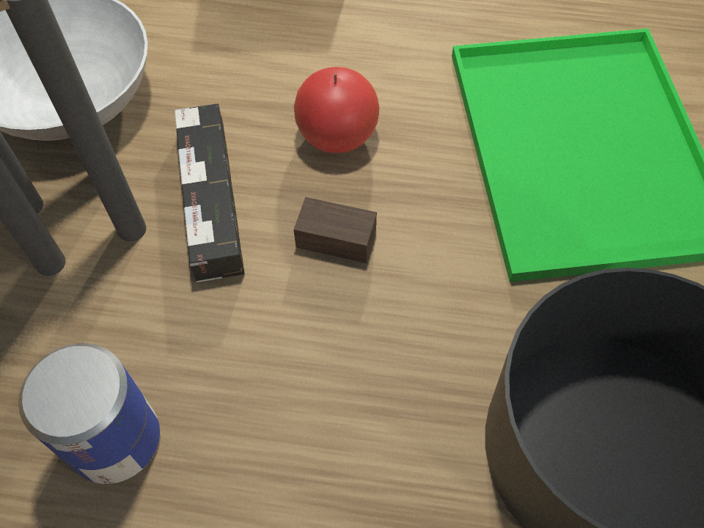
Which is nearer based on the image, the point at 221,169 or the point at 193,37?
the point at 221,169

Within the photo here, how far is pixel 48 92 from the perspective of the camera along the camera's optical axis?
21.45 inches

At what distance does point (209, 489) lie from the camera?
1.950 feet

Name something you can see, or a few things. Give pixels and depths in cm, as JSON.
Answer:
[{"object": "box", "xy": [207, 194], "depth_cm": 69.6}, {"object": "tray", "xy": [584, 153], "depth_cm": 75.8}]

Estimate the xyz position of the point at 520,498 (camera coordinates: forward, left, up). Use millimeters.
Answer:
(542, -120, -167)

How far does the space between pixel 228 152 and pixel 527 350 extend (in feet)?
1.164

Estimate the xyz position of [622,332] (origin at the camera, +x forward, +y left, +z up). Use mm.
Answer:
(637, -227, -58)

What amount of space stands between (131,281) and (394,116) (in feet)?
1.026

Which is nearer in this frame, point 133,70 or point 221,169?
point 221,169

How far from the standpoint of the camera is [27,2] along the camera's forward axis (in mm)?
475

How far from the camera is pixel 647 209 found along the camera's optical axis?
72.3cm

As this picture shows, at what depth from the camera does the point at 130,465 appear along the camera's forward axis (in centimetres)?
57.8

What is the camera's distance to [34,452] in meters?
0.610

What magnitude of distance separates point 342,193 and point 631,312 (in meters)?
0.288

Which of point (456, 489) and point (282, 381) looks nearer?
point (456, 489)

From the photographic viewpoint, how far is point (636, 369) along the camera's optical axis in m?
0.638

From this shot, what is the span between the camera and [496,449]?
0.563m

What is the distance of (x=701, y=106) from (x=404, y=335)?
1.355 ft
